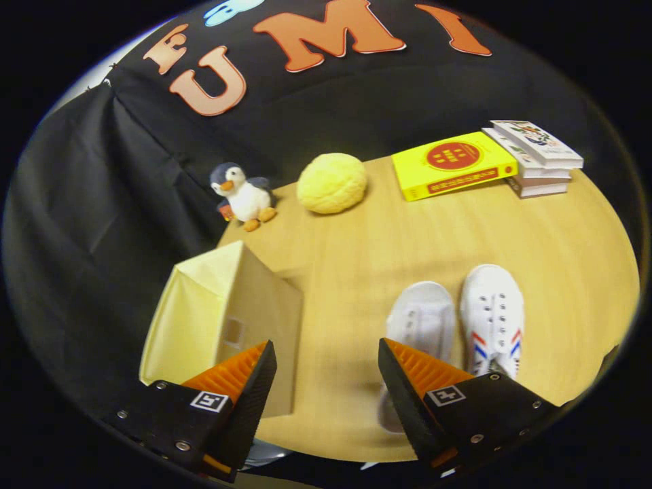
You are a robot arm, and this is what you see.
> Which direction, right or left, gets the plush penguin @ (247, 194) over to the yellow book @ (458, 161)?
right
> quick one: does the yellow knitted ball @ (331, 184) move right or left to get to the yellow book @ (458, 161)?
right
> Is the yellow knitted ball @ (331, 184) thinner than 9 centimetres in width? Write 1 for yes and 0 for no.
0
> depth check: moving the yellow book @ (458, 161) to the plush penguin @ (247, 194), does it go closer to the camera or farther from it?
farther
